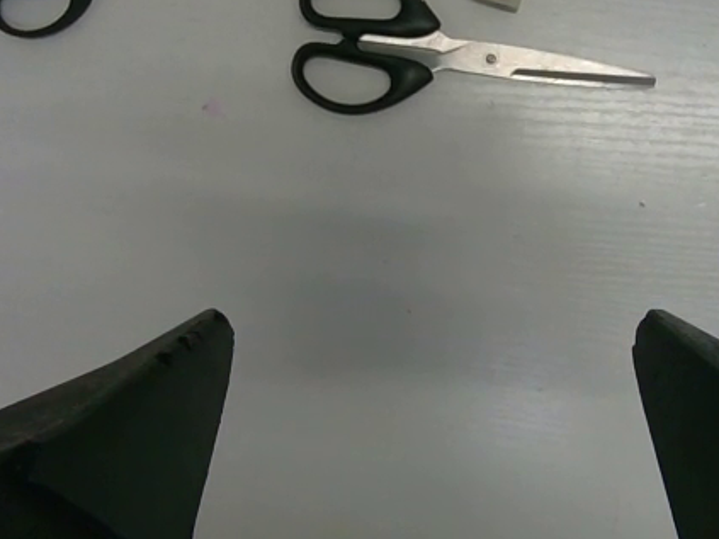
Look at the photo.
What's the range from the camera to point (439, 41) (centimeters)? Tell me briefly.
From the viewpoint of this photo, point (439, 41) is 28.1 cm away.
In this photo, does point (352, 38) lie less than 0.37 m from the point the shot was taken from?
yes
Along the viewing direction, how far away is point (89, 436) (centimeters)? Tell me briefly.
Relative to the camera, point (89, 436) sits at a depth of 9.5 cm.
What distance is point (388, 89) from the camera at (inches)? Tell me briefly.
In camera coordinates, point (388, 89) has a depth of 11.3 in.
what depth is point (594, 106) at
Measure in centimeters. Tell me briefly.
Along the camera's viewing axis, point (594, 106) is 27.7 cm out.
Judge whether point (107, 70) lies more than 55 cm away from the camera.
no
